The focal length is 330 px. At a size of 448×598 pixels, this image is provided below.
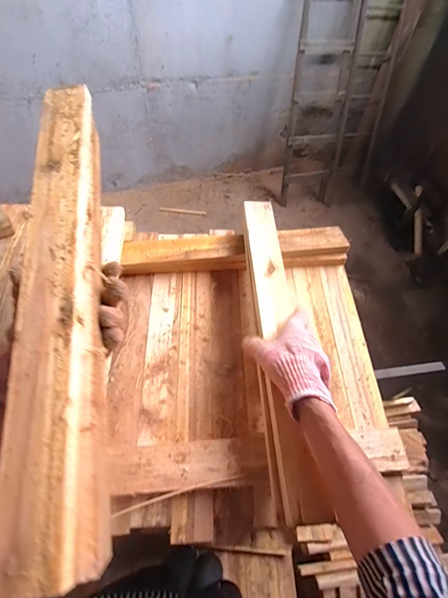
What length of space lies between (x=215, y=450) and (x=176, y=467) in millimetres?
52

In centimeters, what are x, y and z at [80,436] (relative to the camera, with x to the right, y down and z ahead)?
(-11.6, 11.0, 26.4)

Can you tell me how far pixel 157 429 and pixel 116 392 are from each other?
0.277ft

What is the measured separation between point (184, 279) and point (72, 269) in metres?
0.309

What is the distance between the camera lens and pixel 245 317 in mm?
575

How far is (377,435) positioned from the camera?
17.41 inches

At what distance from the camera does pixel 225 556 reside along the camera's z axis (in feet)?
3.623

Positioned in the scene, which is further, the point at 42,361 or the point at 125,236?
the point at 125,236

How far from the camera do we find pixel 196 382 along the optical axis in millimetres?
504

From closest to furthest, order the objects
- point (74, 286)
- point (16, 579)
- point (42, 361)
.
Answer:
1. point (16, 579)
2. point (42, 361)
3. point (74, 286)

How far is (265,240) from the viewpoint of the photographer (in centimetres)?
56.7

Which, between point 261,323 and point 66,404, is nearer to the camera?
point 66,404

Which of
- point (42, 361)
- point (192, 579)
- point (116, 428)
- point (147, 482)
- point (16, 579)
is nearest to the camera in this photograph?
point (16, 579)

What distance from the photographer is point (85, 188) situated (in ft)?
1.173

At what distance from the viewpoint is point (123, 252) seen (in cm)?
58.6

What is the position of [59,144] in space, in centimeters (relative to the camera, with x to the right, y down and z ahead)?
(-18.6, -17.5, 37.2)

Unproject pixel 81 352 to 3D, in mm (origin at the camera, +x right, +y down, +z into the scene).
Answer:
(-124, 46, 285)

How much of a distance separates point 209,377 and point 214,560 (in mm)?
945

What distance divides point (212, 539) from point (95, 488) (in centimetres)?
22.7

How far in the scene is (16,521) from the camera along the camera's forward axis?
228 millimetres

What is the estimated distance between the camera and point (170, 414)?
475 mm

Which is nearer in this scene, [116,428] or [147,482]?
[147,482]

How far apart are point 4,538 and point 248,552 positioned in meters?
1.146
